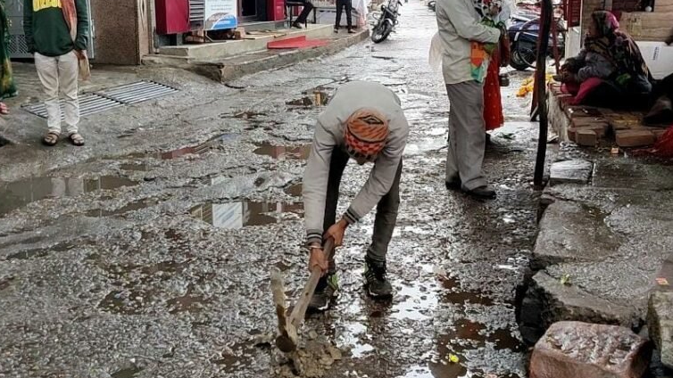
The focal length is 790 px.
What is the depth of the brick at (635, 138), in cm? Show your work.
Edge pixels: (614, 137), (655, 137)
Physical size ≈ 32.4 cm
Apparent size = 655 − 614 = 41 px
Distance from the camera = focal length × physical size ÷ apparent size = 790 × 32.4 ÷ 41 = 624.3 cm
